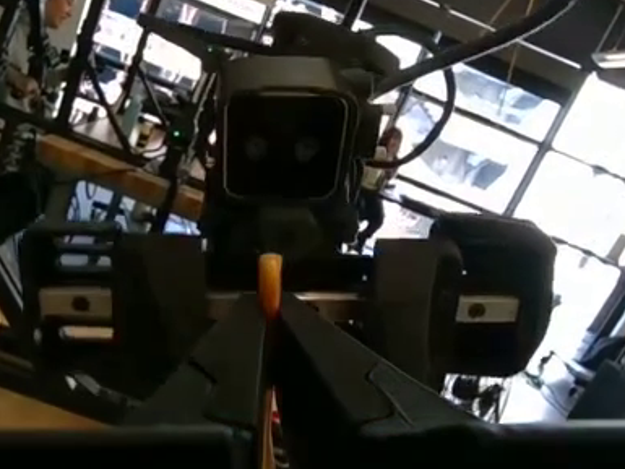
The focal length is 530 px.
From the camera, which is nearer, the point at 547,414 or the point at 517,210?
the point at 547,414

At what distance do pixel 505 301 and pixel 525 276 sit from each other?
0.034 ft

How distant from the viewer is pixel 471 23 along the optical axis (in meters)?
4.53

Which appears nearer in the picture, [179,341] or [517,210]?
[179,341]

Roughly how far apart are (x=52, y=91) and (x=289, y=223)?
1.67 metres

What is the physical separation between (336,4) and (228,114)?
181.37 inches

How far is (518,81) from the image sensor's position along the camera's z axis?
4.74 metres

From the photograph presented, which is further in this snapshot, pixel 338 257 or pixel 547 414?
pixel 547 414

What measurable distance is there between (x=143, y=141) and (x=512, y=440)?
1845mm

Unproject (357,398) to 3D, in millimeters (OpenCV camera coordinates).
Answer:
(5, 20, 67)

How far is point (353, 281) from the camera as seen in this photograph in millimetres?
194

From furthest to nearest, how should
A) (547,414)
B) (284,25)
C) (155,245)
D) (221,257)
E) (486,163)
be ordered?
(486,163) → (547,414) → (284,25) → (221,257) → (155,245)

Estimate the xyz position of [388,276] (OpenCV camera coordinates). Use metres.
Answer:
(0.023, 0.013, 0.173)

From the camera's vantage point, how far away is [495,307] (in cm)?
19.5

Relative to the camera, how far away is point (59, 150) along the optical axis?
139.5 cm

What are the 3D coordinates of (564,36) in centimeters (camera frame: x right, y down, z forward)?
(204.1, -163.4, 468.6)

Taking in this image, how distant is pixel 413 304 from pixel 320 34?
13.6 centimetres

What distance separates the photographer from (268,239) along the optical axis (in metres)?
0.19

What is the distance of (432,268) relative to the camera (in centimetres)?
17.5

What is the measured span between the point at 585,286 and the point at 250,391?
16.900ft

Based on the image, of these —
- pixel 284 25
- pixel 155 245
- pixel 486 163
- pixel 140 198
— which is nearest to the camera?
pixel 155 245

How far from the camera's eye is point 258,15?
436.4 centimetres

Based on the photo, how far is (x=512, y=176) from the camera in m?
4.87
